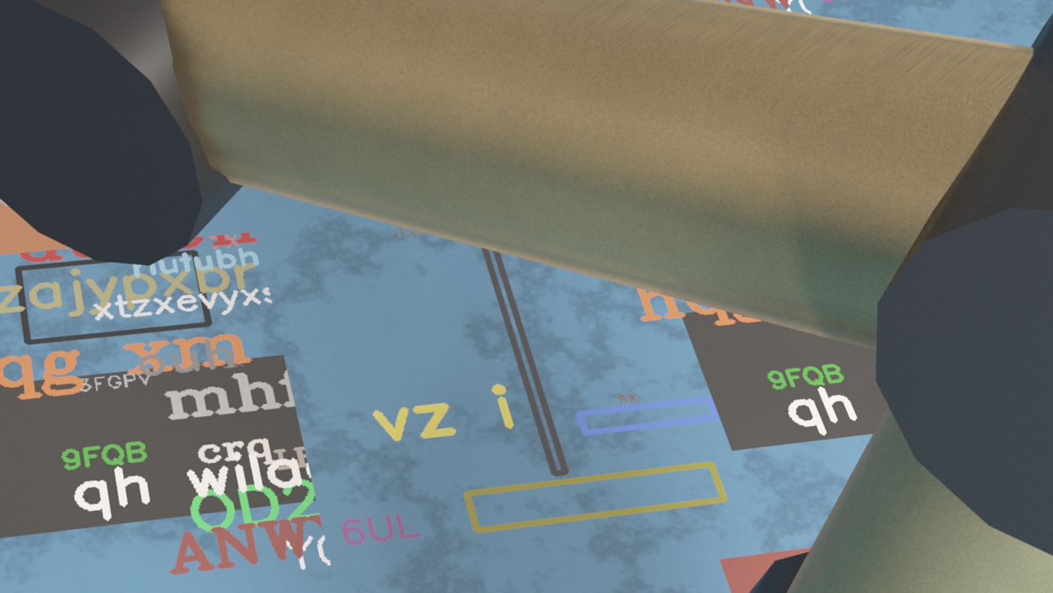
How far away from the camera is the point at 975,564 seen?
0.55 m

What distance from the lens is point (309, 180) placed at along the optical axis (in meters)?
0.67

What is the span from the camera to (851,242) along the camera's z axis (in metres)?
0.53

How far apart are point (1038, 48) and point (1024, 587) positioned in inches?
4.96

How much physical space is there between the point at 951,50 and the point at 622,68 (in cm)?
8.4

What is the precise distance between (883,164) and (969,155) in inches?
0.85

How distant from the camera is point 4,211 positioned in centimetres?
102.6

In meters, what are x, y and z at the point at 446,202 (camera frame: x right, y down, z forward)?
(-0.021, -0.025, 0.627)

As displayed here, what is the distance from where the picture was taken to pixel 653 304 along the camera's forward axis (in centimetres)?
103.1

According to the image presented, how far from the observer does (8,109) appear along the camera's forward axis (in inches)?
28.40

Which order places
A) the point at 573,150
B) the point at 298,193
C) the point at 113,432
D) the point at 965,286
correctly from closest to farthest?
the point at 965,286 → the point at 573,150 → the point at 298,193 → the point at 113,432

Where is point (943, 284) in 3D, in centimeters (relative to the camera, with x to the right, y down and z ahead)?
(8.5, -0.3, 48.0)

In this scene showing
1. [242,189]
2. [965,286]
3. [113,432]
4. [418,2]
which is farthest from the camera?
[242,189]

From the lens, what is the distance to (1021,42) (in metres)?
1.18

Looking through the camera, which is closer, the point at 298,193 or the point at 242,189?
the point at 298,193

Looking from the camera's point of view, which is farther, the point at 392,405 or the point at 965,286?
the point at 392,405

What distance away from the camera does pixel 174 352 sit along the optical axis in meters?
0.98

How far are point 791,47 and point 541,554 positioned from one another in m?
0.41

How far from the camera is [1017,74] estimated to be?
20.43 inches

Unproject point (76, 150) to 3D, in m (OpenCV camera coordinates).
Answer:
(-0.137, -0.044, 0.718)

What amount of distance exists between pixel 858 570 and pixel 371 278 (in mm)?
467

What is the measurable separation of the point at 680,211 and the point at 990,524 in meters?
0.11
